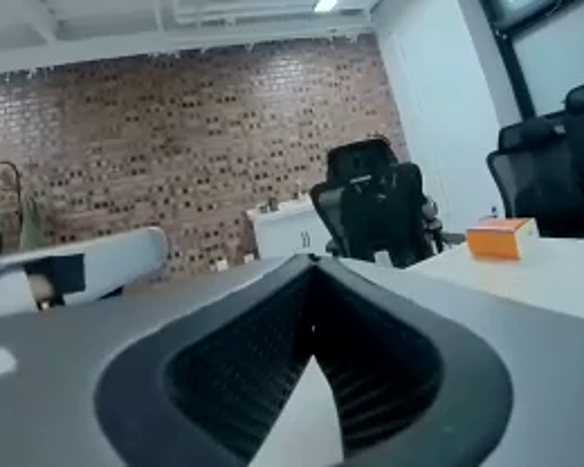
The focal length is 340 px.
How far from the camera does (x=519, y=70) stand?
2105mm

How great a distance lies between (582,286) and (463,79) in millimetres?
2420

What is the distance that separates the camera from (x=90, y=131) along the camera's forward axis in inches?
107.48

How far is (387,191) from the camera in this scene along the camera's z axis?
148.2cm

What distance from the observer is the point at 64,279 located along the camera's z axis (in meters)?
0.16

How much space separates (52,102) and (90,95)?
14.60 inches

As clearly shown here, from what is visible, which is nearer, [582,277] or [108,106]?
[582,277]

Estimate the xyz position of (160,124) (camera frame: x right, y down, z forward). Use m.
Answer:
(-1.202, -0.905, 2.865)

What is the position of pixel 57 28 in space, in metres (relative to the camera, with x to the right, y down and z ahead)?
(-2.300, -1.695, 2.452)

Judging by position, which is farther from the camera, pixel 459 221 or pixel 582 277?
pixel 459 221

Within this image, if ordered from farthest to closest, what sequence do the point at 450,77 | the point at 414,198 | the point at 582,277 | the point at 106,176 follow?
1. the point at 106,176
2. the point at 450,77
3. the point at 414,198
4. the point at 582,277

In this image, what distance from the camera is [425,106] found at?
2903 mm

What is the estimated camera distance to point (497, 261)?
2.431ft

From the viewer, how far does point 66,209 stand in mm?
2779

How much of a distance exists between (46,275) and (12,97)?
11.781 ft

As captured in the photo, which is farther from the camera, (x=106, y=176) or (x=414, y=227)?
(x=106, y=176)

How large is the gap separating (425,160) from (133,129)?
280.9 centimetres

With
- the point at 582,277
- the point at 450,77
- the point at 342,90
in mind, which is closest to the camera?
the point at 582,277

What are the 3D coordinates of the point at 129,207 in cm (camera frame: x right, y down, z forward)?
(-140.9, -15.4, 290.0)

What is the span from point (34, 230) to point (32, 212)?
0.14 metres

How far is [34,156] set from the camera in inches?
104.25

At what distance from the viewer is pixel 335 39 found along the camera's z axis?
3154 millimetres

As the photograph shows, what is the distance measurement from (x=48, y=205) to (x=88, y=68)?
128.2 centimetres
